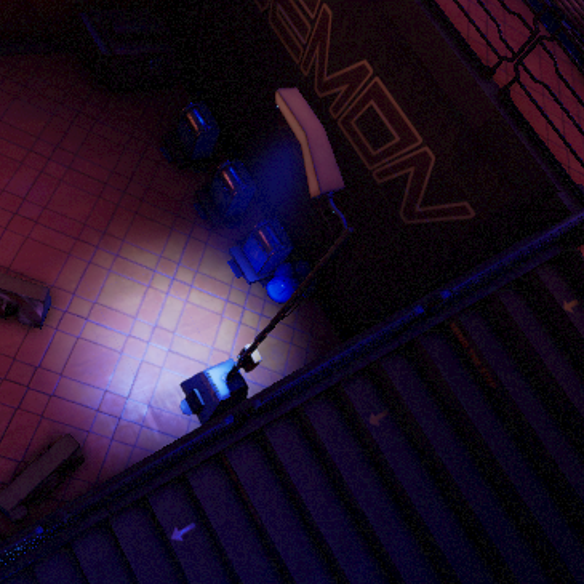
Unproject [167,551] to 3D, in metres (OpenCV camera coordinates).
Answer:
(-2.00, 4.15, 7.60)

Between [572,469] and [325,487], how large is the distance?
367cm

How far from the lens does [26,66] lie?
517 inches

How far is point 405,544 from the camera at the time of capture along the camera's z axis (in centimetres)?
739

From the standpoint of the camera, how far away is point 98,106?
13461 mm

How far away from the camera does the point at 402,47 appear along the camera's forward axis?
9989 mm

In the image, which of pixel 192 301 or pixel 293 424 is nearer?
pixel 293 424

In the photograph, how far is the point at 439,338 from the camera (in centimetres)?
831

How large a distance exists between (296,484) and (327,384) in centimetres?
160

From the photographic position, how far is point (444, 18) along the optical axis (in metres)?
9.51

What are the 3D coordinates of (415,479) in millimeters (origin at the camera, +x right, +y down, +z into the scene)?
(1882, 2897, 7628)

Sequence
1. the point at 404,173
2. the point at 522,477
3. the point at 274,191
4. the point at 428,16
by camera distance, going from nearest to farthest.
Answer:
the point at 522,477 → the point at 428,16 → the point at 404,173 → the point at 274,191

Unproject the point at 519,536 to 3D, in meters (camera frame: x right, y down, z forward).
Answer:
(3.41, 3.70, 7.43)

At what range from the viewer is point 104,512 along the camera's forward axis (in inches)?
289

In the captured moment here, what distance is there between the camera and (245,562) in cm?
732

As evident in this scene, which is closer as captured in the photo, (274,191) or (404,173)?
(404,173)

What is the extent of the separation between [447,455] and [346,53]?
7.98 meters

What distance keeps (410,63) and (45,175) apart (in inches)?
315

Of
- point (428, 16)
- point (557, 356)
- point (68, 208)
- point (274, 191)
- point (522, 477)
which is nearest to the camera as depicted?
point (522, 477)

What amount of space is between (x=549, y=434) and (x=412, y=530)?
8.33ft

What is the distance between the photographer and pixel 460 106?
9.38 meters

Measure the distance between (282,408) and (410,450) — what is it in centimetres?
212

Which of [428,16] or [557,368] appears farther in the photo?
[428,16]
